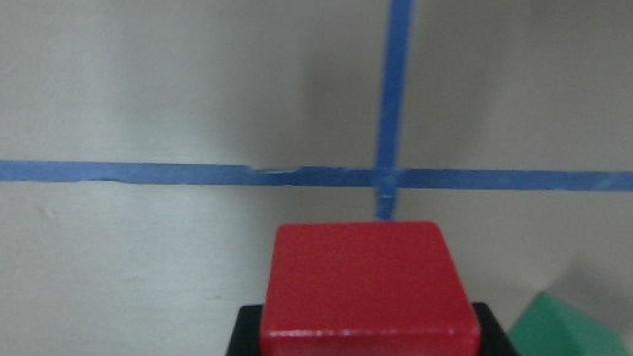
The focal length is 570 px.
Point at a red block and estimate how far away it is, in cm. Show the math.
Location: (369, 337)
Edges: (263, 322), (477, 322)
Apparent span = 477 - 263 = 214 px
Real span ≈ 4.9 cm
Depth = focal length · real span / apparent span = 570 · 4.9 / 214 = 13.1 cm
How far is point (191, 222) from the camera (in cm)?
26.7
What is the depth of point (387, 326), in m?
0.130
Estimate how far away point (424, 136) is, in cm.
25.6
